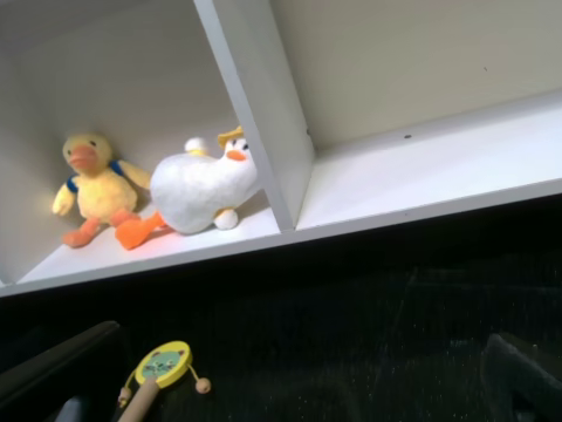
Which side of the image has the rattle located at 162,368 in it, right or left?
left
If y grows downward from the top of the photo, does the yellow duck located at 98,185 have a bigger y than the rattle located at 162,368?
no
